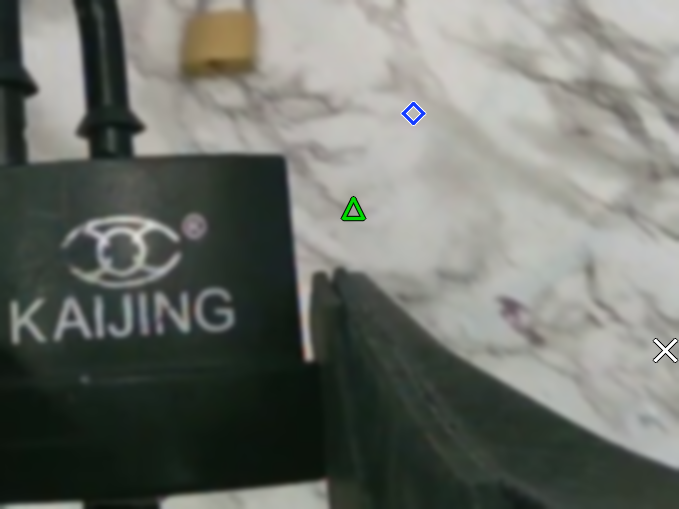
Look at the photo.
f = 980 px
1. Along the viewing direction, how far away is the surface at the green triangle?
0.433 m.
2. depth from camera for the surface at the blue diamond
0.450 m.
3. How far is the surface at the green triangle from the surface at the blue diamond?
0.054 m.
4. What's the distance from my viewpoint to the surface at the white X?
0.386 m.
